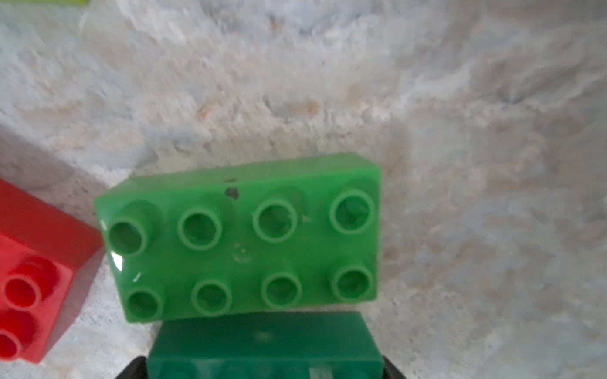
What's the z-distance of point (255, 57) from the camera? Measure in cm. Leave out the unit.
8.0
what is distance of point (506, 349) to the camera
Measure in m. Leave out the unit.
0.119
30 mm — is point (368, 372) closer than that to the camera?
nope
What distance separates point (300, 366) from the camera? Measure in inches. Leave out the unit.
2.9
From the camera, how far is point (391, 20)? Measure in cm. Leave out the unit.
8.5
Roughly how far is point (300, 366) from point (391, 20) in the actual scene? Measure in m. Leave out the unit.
0.088
